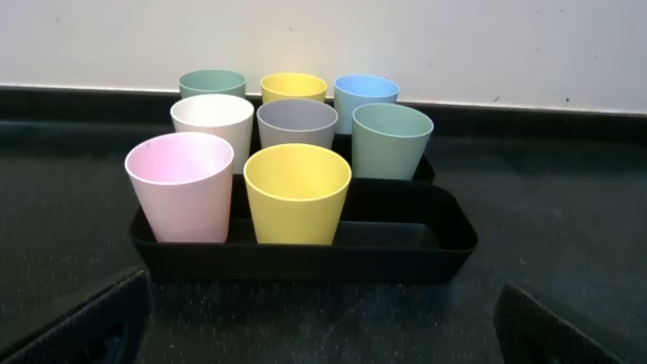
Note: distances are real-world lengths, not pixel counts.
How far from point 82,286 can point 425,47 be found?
0.43 m

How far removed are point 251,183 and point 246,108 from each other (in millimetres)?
119

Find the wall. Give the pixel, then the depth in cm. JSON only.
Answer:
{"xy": [458, 27], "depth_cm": 44.5}

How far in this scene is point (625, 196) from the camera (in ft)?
1.41

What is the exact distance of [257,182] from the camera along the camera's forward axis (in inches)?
10.57

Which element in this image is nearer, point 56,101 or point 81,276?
point 81,276

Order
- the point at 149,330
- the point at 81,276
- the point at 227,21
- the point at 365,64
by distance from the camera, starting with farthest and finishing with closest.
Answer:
the point at 365,64 > the point at 227,21 > the point at 81,276 > the point at 149,330

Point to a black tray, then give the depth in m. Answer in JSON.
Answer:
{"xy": [424, 251], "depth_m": 0.261}

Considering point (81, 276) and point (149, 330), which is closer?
point (149, 330)

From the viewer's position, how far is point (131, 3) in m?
0.41

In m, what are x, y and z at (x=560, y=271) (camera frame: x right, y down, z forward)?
(0.202, 0.076, 0.319)

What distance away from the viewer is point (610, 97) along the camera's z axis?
0.52 meters

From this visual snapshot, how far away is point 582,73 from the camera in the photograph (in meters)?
0.49

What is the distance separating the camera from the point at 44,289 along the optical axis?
0.26 metres

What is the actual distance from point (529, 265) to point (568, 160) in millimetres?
248

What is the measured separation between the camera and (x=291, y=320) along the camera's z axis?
25.4 cm

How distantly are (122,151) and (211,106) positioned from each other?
0.489 ft

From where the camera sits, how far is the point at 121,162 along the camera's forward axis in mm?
404

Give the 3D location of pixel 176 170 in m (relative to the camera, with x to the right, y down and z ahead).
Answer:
(-0.114, -0.009, 0.277)
